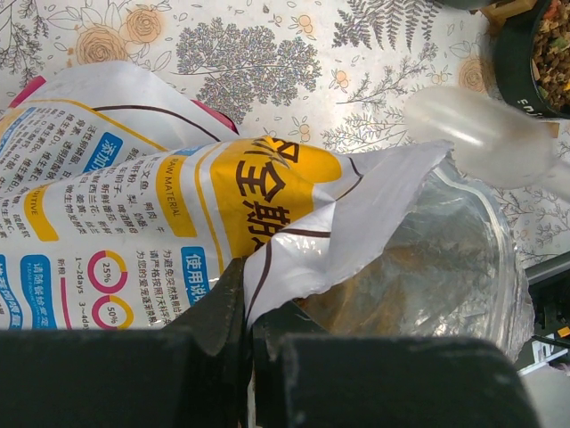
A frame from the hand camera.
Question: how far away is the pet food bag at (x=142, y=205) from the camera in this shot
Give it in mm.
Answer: ~139mm

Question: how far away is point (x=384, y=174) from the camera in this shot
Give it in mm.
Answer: ~136mm

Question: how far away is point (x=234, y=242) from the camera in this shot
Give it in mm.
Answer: ~140mm

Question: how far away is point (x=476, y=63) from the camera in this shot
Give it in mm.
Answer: ~415mm

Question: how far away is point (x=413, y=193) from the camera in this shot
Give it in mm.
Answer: ~126mm

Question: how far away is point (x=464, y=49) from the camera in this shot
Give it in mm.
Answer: ~408mm

